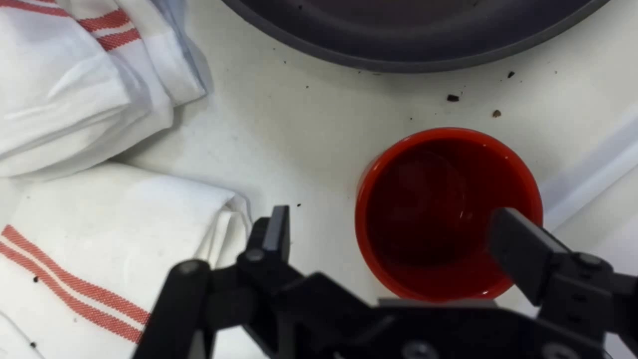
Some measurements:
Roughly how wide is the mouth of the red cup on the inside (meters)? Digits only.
0.082
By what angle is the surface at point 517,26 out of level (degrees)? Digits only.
68
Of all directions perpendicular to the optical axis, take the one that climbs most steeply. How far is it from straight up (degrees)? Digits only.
85
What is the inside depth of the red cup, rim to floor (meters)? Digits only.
0.078
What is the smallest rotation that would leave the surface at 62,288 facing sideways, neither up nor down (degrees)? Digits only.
78
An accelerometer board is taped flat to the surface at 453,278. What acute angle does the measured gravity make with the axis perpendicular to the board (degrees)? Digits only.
90
